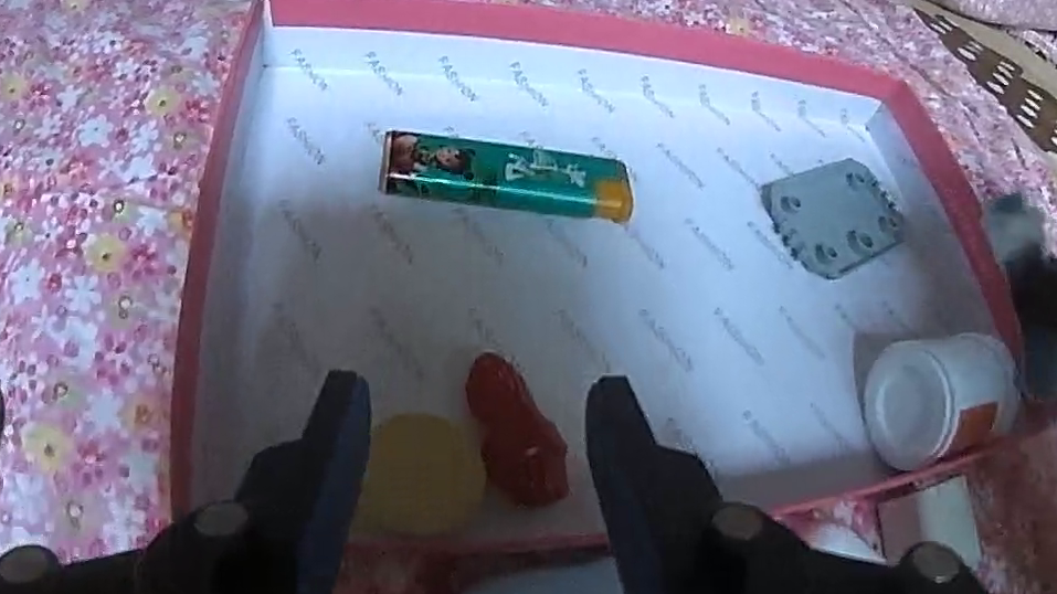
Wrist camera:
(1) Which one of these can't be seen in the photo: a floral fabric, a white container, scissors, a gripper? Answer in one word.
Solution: Scissors
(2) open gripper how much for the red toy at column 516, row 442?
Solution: The real-world width of the red toy at column 516, row 442 is close to 0.018 meters.
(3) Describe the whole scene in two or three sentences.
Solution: An open, shallow box with a pinkish-red rim and a white lining printed with the word FASHION sits on a pink floral fabric. Inside are a green tube-like item with a yellow end, a grey angular plate, a white container lying on its side, a glossy red object and a round yellow item. The dark jaws of a gripper reach in from the bottom, on either side of the red and yellow objects.
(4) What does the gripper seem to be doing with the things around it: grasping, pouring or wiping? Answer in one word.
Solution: Grasping
